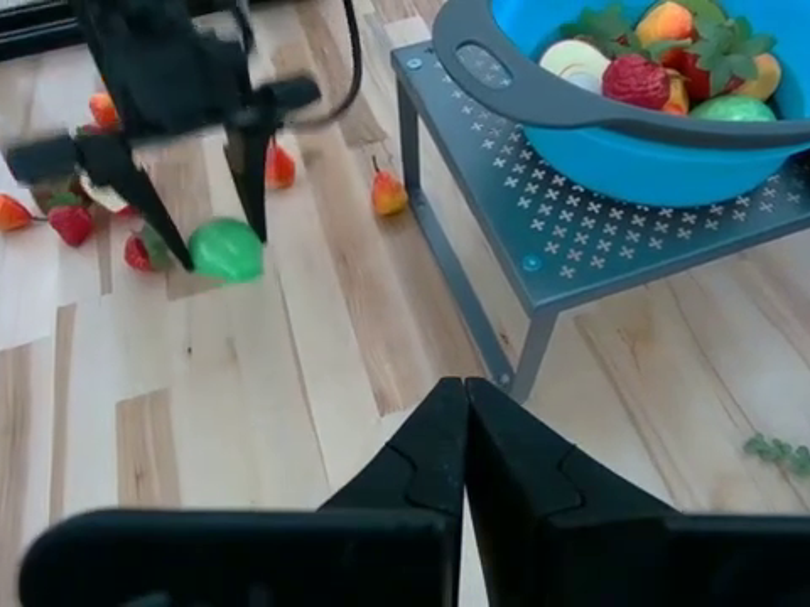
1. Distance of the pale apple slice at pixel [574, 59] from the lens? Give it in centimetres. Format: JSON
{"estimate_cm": 29.2}
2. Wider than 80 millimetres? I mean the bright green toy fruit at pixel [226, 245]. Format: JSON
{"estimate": false}
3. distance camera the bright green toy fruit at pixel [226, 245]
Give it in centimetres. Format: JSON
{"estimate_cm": 33.3}
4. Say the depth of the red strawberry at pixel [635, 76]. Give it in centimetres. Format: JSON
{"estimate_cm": 25.9}
